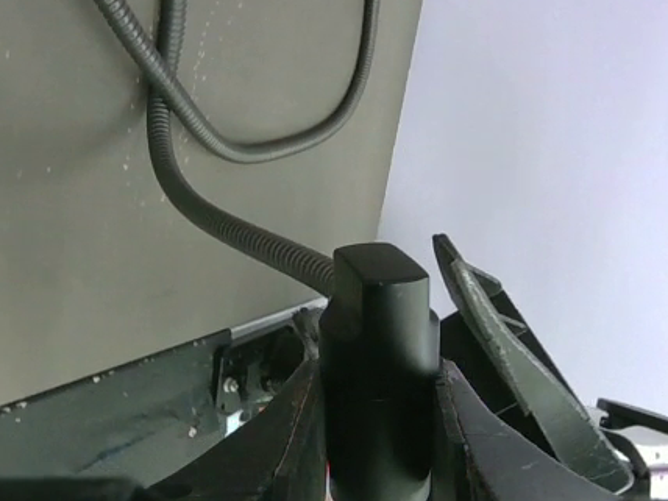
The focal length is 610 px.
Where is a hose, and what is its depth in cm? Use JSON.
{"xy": [155, 75], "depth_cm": 35.7}
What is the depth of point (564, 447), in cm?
23.3
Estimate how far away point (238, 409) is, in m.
0.56
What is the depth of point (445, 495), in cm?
9.8
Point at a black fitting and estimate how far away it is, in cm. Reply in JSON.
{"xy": [376, 322], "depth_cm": 11.3}
